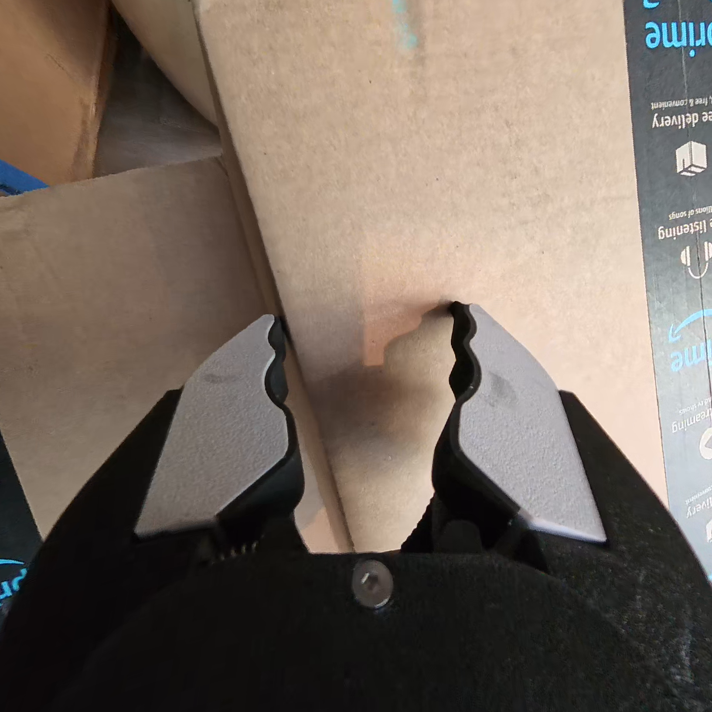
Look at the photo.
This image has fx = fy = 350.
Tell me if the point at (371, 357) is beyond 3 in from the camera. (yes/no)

Yes.

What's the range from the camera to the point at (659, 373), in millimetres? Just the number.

173

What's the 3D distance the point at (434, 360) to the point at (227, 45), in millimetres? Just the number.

129

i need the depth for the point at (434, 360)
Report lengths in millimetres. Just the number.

142

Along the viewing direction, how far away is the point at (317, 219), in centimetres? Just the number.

12.4

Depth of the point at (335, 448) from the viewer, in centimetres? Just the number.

13.8

